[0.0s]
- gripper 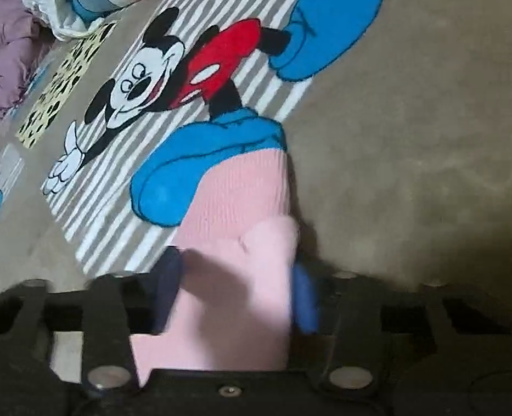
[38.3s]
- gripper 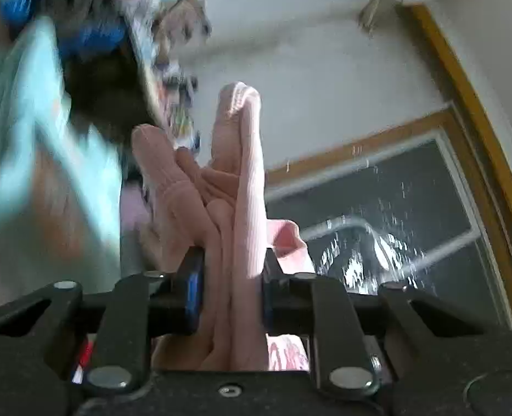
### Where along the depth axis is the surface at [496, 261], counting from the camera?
86.1 inches

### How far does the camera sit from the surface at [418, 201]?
87.1 inches

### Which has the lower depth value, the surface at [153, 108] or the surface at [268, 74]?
the surface at [153, 108]

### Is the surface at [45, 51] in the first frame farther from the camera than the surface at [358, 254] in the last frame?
no

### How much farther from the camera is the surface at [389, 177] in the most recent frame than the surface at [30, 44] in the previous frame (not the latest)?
46.0 inches

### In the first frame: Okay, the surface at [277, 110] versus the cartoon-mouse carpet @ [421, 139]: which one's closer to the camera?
the cartoon-mouse carpet @ [421, 139]

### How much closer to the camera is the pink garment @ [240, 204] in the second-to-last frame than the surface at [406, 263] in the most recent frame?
77.5 inches

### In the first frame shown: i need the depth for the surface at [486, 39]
5.6 inches

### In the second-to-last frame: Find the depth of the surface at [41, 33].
43.1 inches

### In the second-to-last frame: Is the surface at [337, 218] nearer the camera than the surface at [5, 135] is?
yes

